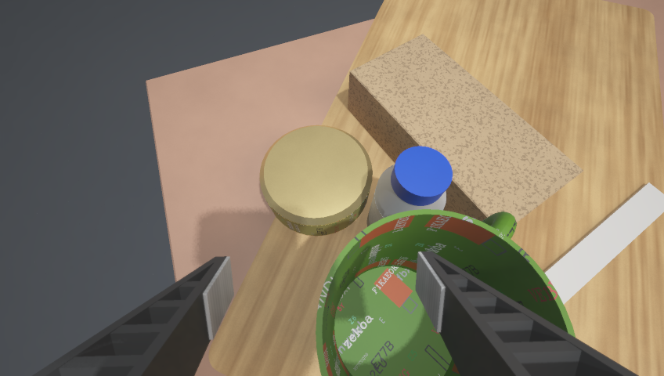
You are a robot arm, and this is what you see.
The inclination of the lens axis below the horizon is 65°.
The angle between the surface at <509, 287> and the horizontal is 88°.
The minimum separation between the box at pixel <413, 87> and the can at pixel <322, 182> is 26 millimetres.
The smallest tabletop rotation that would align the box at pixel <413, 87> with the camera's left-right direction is 56°.
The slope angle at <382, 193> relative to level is 66°.
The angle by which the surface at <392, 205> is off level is 65°.
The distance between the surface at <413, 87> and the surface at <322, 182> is 106 millimetres.
